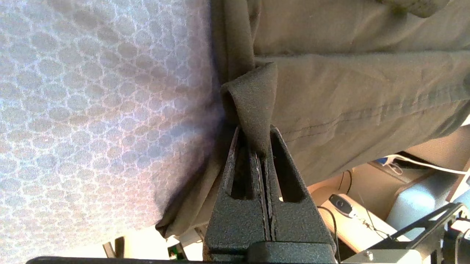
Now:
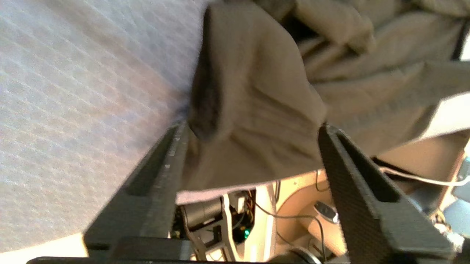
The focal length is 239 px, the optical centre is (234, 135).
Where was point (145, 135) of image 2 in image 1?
[147, 143]
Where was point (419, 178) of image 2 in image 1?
[431, 165]
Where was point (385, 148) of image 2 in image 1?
[414, 142]
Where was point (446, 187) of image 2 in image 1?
[462, 175]
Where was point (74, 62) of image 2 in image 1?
[39, 49]
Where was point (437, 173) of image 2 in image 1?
[451, 161]
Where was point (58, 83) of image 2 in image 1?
[17, 80]
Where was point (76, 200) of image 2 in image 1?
[63, 225]
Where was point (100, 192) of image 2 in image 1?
[93, 213]
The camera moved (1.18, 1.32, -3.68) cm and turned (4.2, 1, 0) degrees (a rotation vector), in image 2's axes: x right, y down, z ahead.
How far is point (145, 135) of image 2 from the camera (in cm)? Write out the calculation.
In image 1: (147, 143)
Lens distortion: small
Without the rotation = (147, 143) rotated by (-4.2, -1, 0) degrees = (142, 161)
Disparity in y = 161 - 135 = 26 px
Pixels from centre = 161 - 135 = 26 px
Depth = (focal length * move down - pixels from centre * move ahead) / disparity = (239 * 1.32 - 26 * (-3.68)) / 26 = (315.48 - (-95.68)) / 26 = 411.16 / 26 = 15.8 cm
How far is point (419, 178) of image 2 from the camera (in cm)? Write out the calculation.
In image 1: (431, 165)
Lens distortion: small
Without the rotation = (431, 165) rotated by (-4.2, -1, 0) degrees = (426, 182)
Disparity in x = 426 - 419 = 7 px, too small to triangulate
Estimated depth ~ 109.1 cm
